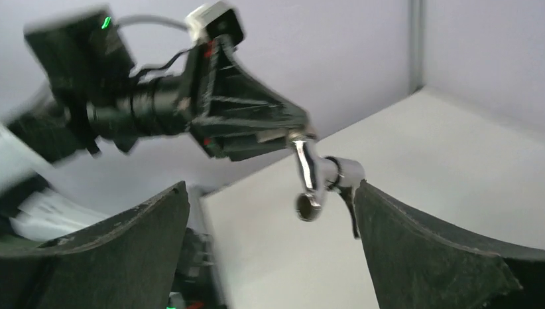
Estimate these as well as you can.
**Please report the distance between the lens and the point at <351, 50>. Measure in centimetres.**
76.2 cm

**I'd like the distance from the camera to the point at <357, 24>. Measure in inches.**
28.9 in

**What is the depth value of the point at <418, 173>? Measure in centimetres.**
59.1 cm

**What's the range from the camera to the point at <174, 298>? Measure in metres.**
0.489 m

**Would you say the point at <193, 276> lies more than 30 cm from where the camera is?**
yes

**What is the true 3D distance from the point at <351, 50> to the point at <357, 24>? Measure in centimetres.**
6.3 cm

